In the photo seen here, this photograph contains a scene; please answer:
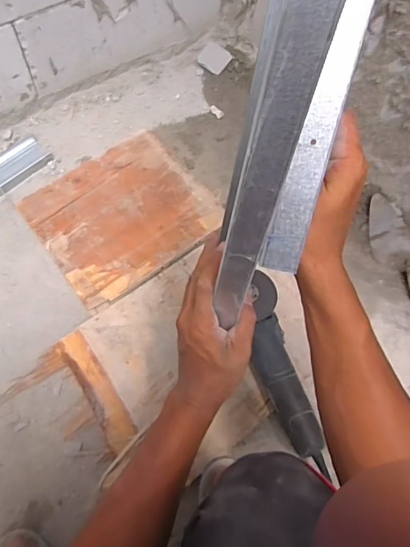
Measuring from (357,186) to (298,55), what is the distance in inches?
5.68

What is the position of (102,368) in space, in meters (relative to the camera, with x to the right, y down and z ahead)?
(-0.185, 0.160, 0.687)

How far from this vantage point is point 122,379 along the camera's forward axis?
2.265ft

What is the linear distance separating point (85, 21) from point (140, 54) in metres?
0.196

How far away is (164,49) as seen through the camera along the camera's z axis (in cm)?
94.1

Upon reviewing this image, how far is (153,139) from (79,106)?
0.220 m

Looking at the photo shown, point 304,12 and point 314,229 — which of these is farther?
point 314,229

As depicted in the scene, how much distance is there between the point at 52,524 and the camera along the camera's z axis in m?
0.617

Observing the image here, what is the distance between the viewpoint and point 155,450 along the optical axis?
410mm

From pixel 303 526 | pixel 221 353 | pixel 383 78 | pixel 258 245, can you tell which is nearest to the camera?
pixel 303 526

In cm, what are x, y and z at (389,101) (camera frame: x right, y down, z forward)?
(34.1, -33.3, 76.2)

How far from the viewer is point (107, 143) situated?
88.6cm

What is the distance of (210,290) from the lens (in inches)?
15.53

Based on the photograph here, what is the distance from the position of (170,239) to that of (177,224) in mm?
36

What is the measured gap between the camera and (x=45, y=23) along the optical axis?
69.0cm

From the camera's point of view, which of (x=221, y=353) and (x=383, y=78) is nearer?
(x=221, y=353)

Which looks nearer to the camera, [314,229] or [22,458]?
[314,229]

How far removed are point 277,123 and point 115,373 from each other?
1.843 feet

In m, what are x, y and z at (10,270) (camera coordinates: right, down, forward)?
(-0.394, -0.010, 0.734)

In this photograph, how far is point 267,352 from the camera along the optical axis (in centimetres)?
68.4

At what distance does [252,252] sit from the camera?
0.335m

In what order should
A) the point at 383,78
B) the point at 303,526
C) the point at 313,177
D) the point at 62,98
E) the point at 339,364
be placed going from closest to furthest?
the point at 303,526 < the point at 313,177 < the point at 339,364 < the point at 383,78 < the point at 62,98

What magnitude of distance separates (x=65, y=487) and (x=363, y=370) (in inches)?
20.35
